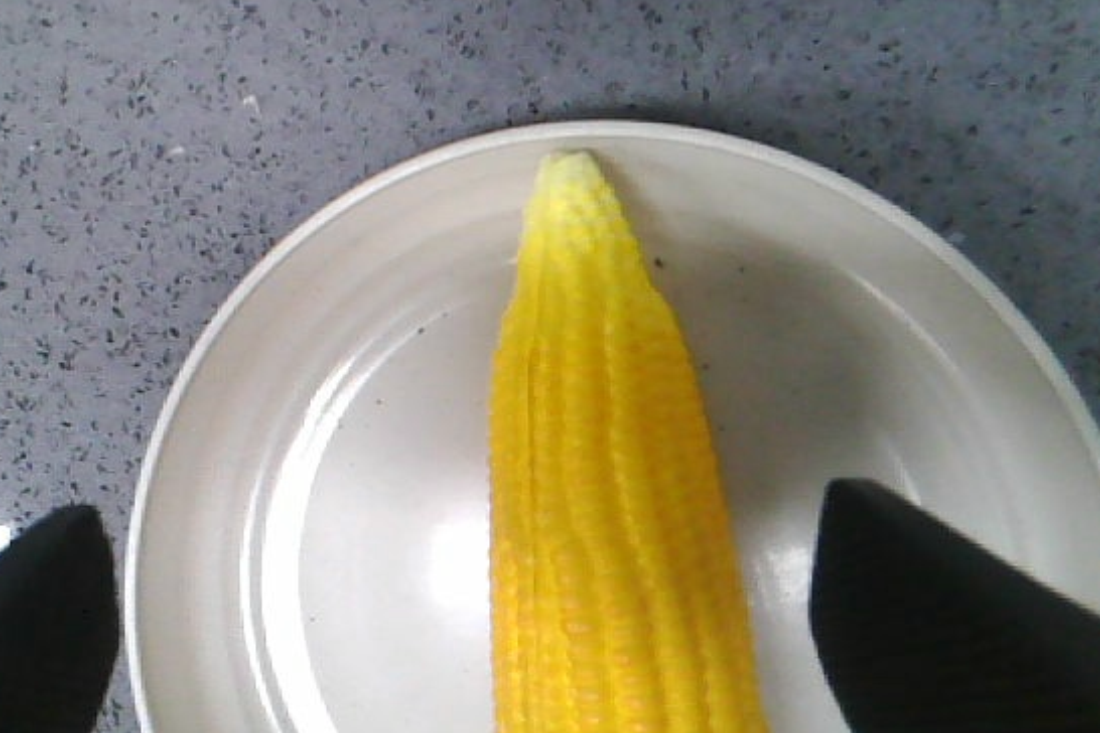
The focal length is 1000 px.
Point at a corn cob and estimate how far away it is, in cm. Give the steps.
Position in the image: (631, 727)
Edge pixels: (493, 513), (719, 488)
Span in pixels = √((719 − 493)² + (513 − 488)²) = 227 px
Real span ≈ 4.2 cm
Depth = focal length × real span / span in pixels = 1000 × 4.2 / 227 = 18.5 cm
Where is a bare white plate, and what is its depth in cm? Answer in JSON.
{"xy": [309, 593], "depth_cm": 22.6}
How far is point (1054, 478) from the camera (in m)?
0.18
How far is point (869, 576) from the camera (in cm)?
10.8
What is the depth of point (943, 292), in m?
0.18
